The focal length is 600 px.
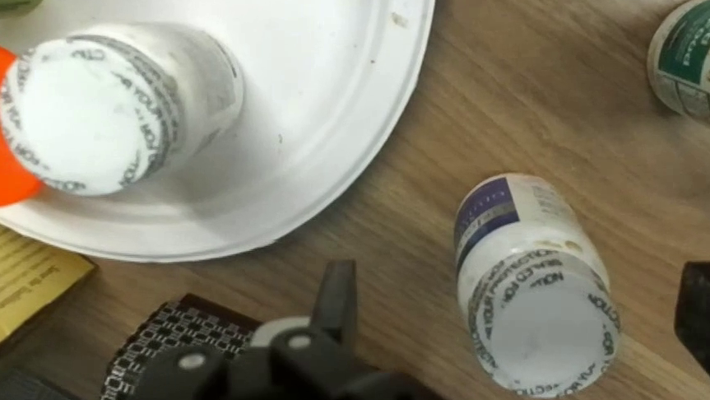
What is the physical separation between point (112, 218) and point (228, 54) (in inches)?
3.09

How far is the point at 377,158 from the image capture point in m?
0.237

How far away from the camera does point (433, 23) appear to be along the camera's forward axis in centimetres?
21.7

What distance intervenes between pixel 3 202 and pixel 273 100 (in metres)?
0.094

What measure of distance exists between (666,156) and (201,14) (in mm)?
182

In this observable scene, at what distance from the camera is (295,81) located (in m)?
0.230

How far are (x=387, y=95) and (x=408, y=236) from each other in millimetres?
64

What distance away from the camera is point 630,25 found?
0.207 m

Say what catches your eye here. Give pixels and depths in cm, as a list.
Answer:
- purple-labelled bottle (538,286): 15.4 cm
- white plate (304,104): 23.1 cm

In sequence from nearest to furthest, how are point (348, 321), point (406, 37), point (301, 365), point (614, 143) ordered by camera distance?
1. point (301, 365)
2. point (348, 321)
3. point (406, 37)
4. point (614, 143)

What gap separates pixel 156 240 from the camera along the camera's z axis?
238 mm

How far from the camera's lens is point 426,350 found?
0.857 ft

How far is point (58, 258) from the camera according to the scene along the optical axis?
0.256m

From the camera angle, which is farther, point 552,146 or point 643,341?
point 643,341

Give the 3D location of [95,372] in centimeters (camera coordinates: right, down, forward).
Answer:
(-11.8, 7.9, 28.9)

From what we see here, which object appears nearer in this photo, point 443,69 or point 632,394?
point 443,69

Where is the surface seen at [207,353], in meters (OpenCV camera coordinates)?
(-0.027, 0.028, 0.113)

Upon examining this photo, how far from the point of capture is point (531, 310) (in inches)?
6.12
